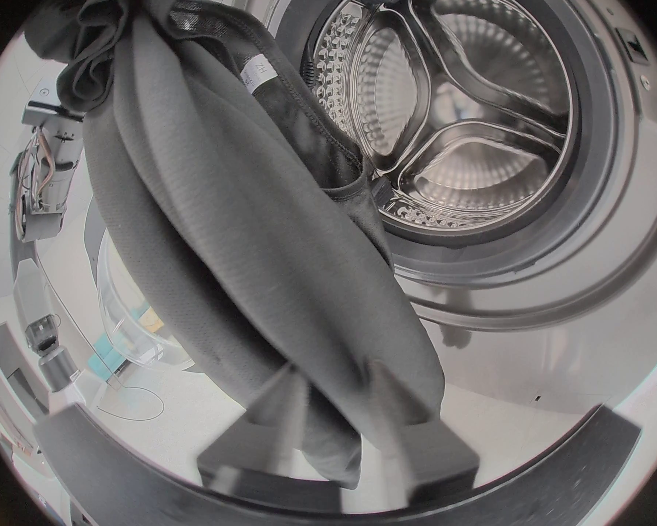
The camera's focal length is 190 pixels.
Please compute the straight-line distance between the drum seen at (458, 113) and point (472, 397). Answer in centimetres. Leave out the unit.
53.9
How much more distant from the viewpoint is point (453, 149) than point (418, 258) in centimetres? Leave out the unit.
10.5
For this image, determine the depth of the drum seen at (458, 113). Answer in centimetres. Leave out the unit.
24.6
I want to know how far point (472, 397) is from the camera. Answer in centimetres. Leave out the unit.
26.5
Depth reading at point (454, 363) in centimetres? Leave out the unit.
25.3
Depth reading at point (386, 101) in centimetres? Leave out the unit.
32.1
